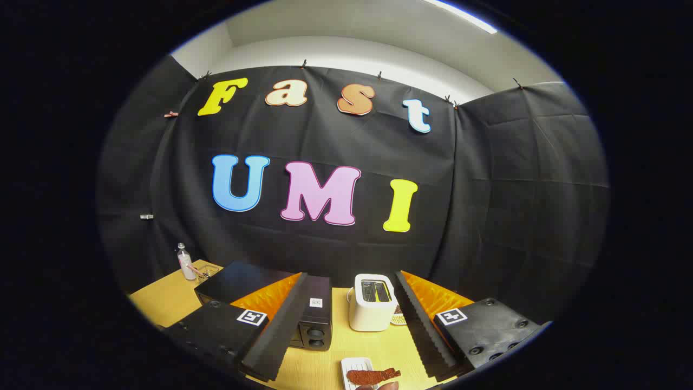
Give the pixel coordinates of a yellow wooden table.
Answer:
[325,363]

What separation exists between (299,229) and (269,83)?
38.32 inches

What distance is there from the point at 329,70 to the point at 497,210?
1.302 m

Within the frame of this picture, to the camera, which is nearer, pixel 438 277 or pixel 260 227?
pixel 260 227

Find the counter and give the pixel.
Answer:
(168, 298)

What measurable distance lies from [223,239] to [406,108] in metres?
1.316

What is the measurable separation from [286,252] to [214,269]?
403 millimetres

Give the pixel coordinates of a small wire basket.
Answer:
(206, 272)

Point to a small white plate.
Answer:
(354,366)

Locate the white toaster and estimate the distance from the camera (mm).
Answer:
[371, 302], 392 mm

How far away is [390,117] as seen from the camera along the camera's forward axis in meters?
0.860

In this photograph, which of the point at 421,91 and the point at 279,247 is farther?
the point at 421,91

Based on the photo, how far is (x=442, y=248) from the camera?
92.6cm

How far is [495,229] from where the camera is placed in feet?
2.179

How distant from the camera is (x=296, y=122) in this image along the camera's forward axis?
0.774m

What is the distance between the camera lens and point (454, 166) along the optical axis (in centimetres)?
94.2

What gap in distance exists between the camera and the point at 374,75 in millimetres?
853

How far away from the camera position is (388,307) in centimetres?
37.6

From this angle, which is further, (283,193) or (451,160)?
(451,160)

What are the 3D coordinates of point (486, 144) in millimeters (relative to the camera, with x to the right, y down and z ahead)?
(771, -374, 738)

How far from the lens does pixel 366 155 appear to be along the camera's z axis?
84.6cm

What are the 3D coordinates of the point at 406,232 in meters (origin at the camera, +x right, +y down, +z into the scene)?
(0.291, 0.182, 0.899)

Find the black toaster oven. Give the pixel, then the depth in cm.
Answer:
(315, 316), 27.8 cm
